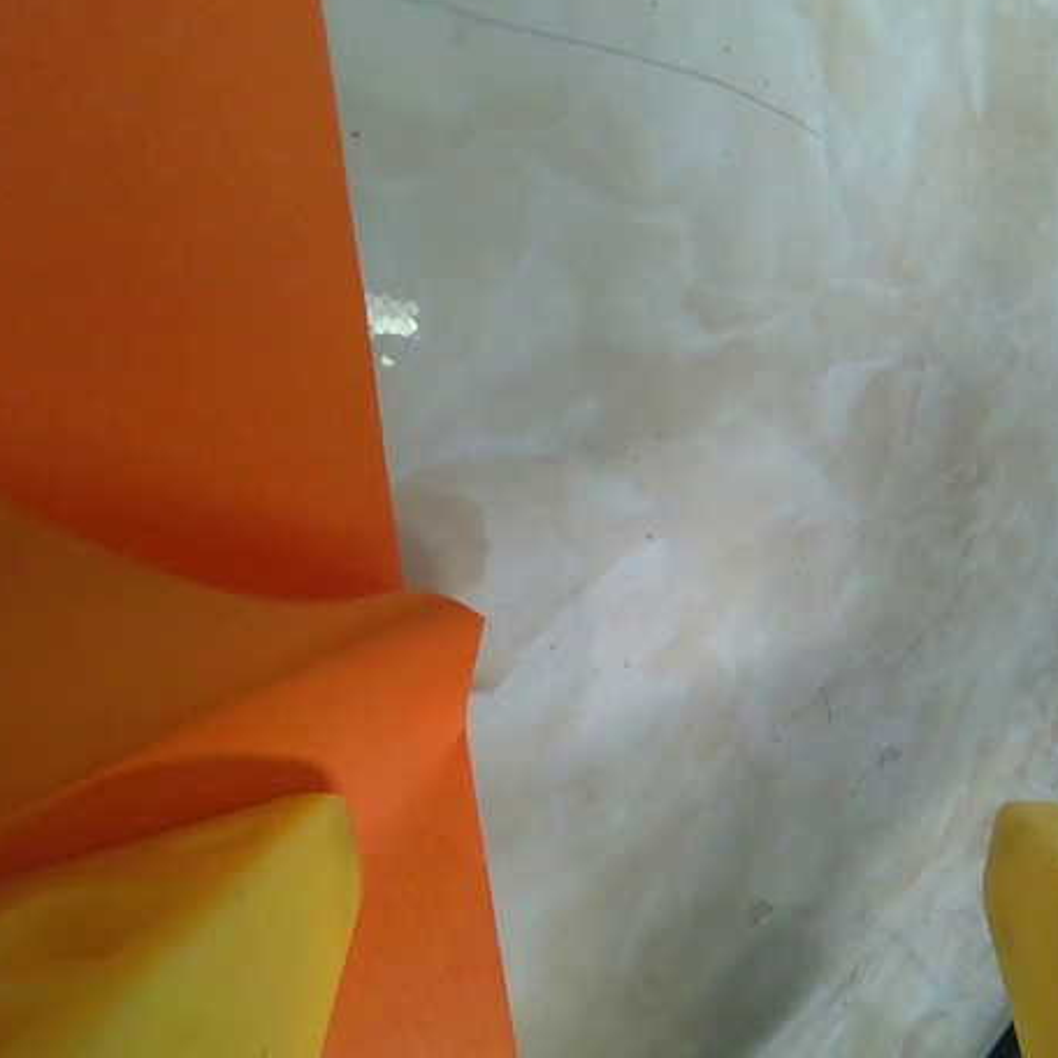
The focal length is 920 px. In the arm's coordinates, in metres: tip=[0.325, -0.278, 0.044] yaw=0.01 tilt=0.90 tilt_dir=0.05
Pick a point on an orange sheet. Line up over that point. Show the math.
Orange sheet: pixel (156, 379)
Going straight down, the gripper lands at: (484, 729)
Error right in the image ≈ -0.027 m
Error up in the image ≈ 0.050 m
Image right, in the arm's axes = (cos(yaw), sin(yaw)) = (cos(0.01), sin(0.01)) = (1.000, 0.010)
Image up, in the arm's axes = (-sin(yaw), cos(yaw)) = (-0.010, 1.000)
Move = error right * image right + error up * image up = -0.027 * (1.000, 0.010) + 0.050 * (-0.010, 1.000) = (-0.028, 0.050) m
New position = tip + move = (0.325, -0.278) + (-0.028, 0.050) = (0.297, -0.228) m
Length of the move = sqrt((-0.028)^2 + 0.050^2) = 0.057 m
Lined up before the move (within 0.02 m)? 0.057 >= 0.02, so no
